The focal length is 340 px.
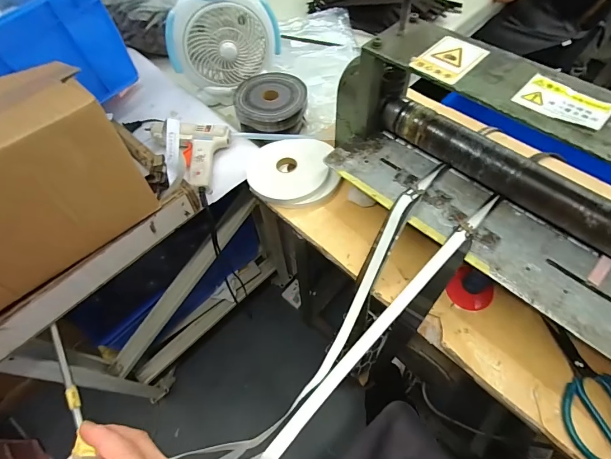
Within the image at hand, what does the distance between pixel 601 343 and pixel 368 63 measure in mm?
449

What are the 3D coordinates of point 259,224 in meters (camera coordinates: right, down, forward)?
(-0.136, -0.014, 1.011)

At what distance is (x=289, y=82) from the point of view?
2.513 feet

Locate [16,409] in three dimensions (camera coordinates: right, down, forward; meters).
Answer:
(-1.033, 0.643, 1.208)

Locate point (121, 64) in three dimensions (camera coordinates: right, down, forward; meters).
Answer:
(-0.373, -0.334, 0.685)

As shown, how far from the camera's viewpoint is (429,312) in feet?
1.666

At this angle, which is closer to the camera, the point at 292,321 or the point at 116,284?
the point at 116,284

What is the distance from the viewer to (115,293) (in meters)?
0.974

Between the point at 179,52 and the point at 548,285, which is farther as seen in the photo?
the point at 179,52

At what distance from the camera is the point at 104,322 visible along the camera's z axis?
3.183 feet

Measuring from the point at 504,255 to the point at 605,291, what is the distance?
0.388 ft

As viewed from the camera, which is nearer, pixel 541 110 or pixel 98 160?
pixel 541 110

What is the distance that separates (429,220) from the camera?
0.484 m

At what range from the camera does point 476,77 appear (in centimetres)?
41.1

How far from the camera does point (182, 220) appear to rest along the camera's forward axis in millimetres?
619

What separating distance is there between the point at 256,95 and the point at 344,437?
0.973 m

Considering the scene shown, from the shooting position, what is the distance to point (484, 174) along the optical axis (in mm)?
483

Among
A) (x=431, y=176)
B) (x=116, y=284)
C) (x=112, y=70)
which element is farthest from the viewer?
(x=116, y=284)

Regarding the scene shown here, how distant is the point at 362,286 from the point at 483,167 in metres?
0.248

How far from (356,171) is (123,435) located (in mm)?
441

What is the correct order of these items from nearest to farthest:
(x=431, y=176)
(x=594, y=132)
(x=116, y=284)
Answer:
(x=594, y=132) < (x=431, y=176) < (x=116, y=284)

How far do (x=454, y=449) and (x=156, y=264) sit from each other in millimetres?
1045

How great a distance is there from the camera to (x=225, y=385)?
1266mm
